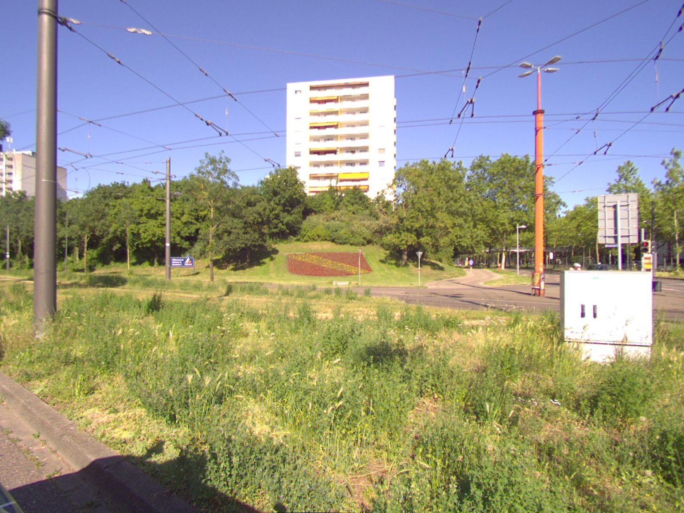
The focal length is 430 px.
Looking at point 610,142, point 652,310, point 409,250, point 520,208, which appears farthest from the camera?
point 520,208

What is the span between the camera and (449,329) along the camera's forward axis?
31.1ft

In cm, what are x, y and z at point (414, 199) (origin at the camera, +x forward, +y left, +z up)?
(5023, -830, 642)

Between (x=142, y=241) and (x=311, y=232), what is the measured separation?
20557 millimetres

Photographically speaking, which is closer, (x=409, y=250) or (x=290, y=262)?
(x=290, y=262)

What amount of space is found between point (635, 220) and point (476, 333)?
2716 centimetres

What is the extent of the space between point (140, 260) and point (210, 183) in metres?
40.9

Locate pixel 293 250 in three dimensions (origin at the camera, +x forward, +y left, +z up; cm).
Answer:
(5191, 605, 67)

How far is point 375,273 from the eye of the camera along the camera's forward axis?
4519 cm

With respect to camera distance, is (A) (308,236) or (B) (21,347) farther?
(A) (308,236)

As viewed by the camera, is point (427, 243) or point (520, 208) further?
point (520, 208)

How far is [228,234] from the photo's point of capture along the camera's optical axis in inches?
1786

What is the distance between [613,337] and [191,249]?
53.8 metres

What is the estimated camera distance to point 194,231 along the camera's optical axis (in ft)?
177

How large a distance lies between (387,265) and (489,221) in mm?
32839

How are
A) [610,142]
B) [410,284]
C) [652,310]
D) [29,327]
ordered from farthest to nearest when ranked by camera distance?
[410,284]
[610,142]
[29,327]
[652,310]

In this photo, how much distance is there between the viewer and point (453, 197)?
73.3 meters

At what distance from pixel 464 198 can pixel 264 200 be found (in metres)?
38.0

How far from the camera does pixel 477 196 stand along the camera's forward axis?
235 ft

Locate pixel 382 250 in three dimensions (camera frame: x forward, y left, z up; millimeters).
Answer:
(53392, -4921, 708)

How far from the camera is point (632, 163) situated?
56.5 metres

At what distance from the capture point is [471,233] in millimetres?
73681

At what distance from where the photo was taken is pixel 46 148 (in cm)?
673
